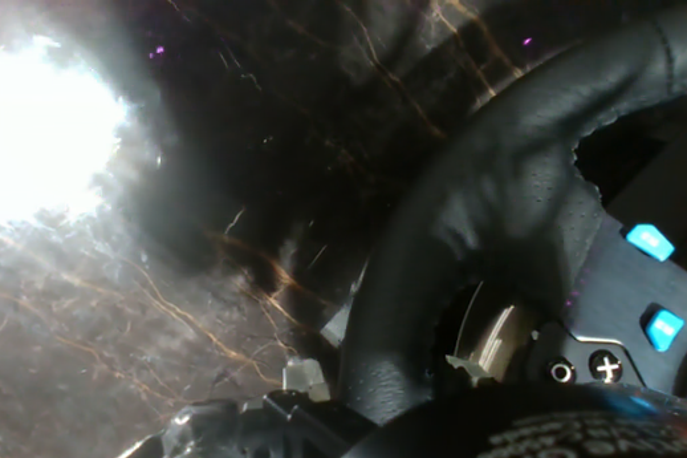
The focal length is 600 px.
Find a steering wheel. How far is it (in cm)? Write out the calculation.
Position in the image: (498, 219)
Edge pixels: (436, 156), (588, 247)
Size in the image = sqrt((588 - 436)^2 + (247 - 156)^2) = 177 px
Physical size ≈ 5.7 cm
Distance = focal length * physical size / size in the image = 600 * 5.7 / 177 = 19.3 cm
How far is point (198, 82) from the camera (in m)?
0.254
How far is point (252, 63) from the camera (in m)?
0.258
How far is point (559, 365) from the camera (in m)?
0.192
